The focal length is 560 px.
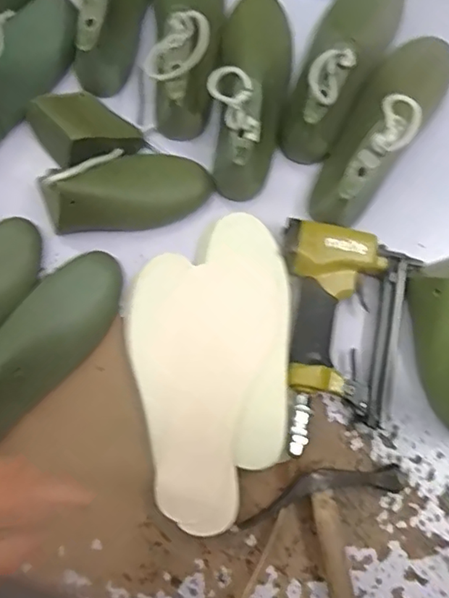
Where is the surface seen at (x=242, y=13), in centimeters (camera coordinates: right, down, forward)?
(2.1, -32.7, 64.3)

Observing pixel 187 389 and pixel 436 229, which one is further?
pixel 436 229

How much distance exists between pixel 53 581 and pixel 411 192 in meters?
0.638

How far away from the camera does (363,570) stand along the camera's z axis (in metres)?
0.544

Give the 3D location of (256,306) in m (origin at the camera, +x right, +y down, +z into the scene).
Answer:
(0.032, 0.007, 0.567)

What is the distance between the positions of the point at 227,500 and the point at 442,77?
0.506 m

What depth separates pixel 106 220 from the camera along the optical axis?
1.944ft

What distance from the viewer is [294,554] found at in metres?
0.546

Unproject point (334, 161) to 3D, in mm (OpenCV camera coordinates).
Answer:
(120, -150, 618)

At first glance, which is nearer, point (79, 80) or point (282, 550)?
point (282, 550)

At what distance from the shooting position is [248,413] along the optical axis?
0.544 meters

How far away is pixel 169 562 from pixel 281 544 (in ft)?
0.356

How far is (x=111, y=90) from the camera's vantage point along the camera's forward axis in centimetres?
64.4

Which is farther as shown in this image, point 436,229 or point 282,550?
point 436,229

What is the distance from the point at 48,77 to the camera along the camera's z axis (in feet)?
2.128

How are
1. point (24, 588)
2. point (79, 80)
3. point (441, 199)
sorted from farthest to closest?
point (441, 199), point (79, 80), point (24, 588)

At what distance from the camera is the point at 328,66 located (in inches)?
22.01

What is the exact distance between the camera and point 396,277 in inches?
22.75

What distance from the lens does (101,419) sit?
565mm

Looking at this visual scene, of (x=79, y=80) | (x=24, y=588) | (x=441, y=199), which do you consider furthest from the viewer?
(x=441, y=199)

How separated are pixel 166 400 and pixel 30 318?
15.7cm

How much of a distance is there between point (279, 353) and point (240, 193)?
0.175 m

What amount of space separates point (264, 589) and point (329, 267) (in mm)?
317
